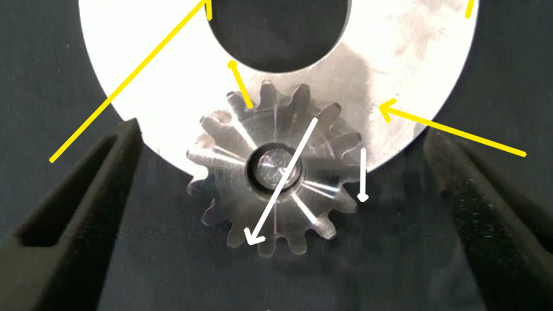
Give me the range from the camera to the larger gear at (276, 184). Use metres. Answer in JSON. {"answer_m": 0.111}
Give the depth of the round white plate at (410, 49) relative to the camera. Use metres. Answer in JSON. {"answer_m": 0.140}
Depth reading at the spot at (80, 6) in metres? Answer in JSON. {"answer_m": 0.131}
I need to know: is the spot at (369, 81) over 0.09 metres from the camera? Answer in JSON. {"answer": true}
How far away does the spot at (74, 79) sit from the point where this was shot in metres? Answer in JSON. {"answer_m": 0.140}
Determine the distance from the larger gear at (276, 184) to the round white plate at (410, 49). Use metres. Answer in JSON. {"answer_m": 0.072}
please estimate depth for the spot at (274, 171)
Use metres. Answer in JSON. {"answer_m": 0.110}
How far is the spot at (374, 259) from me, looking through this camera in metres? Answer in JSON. {"answer_m": 0.158}
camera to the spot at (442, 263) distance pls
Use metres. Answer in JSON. {"answer_m": 0.160}
